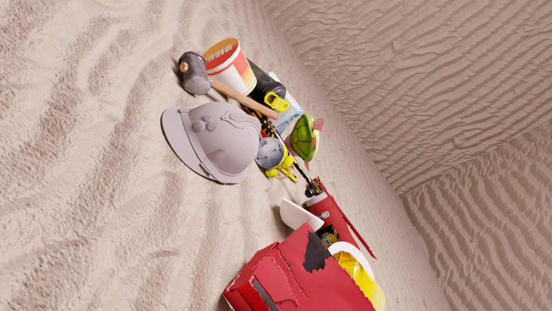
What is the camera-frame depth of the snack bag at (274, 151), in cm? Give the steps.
Edge pixels: (254, 159), (293, 159)
Physical size across the line of sight ~ 11.2 cm
Size in pixels = 293 - 254 = 39 px
Focal length ~ 400 px
Depth = focal length * physical size / size in pixels = 400 * 11.2 / 39 = 114.9 cm
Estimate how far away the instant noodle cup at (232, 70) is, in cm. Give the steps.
Edge pixels: (221, 41), (246, 95)
Physical size across the line of sight ~ 16.2 cm
Size in pixels = sqrt((246 - 221)**2 + (95 - 41)**2) = 60 px
Depth = focal length * physical size / size in pixels = 400 * 16.2 / 60 = 108.0 cm
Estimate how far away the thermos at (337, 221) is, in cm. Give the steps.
Edge pixels: (323, 192), (359, 248)
Physical size across the line of sight ~ 19.7 cm
Size in pixels = sqrt((359 - 323)**2 + (248 - 192)**2) = 67 px
Depth = focal length * physical size / size in pixels = 400 * 19.7 / 67 = 117.6 cm
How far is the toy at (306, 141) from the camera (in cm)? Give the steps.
Edge pixels: (322, 119), (304, 165)
Physical size across the line of sight ~ 14.5 cm
Size in pixels = sqrt((322 - 304)**2 + (165 - 119)**2) = 49 px
Depth = focal length * physical size / size in pixels = 400 * 14.5 / 49 = 118.4 cm
